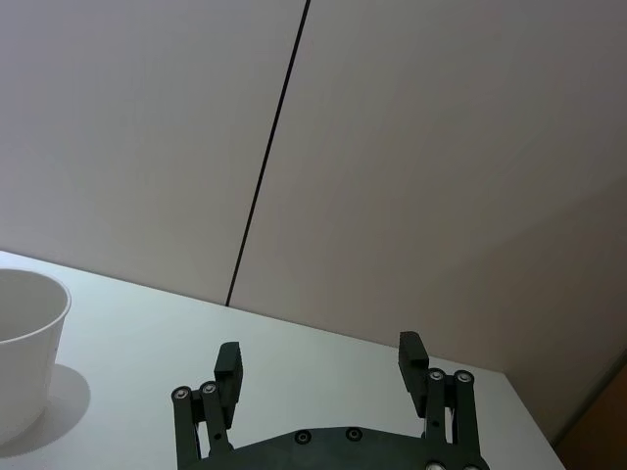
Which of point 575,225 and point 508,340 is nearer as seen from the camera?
point 575,225

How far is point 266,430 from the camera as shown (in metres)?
0.374

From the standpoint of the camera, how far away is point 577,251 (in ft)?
1.513

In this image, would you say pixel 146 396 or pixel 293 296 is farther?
pixel 293 296

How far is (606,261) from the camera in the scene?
0.465 meters

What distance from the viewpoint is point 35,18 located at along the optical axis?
0.375 m

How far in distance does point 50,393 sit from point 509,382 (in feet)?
1.843

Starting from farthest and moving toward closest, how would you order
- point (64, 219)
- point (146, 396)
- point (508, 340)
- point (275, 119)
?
1. point (508, 340)
2. point (64, 219)
3. point (275, 119)
4. point (146, 396)

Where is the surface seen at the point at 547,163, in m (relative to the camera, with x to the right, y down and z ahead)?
(0.257, -0.079, 0.419)

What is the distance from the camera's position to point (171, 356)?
1.342 feet

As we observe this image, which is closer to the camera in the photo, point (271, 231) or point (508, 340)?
point (271, 231)

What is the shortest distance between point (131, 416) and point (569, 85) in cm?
52.7

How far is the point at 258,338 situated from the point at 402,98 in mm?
322

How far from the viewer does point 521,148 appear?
413mm

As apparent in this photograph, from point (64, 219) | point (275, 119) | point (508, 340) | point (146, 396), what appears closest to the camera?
point (146, 396)

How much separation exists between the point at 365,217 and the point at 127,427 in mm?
315

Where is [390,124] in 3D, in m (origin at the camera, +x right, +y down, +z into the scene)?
(0.083, -0.117, 0.408)

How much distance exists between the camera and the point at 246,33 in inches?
14.82

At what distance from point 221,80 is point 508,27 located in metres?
0.286

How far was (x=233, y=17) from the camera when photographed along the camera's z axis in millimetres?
371

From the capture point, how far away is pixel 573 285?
48.1cm

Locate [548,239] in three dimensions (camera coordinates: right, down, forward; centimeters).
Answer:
(28.1, 0.5, 45.6)

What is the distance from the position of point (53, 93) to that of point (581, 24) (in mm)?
533
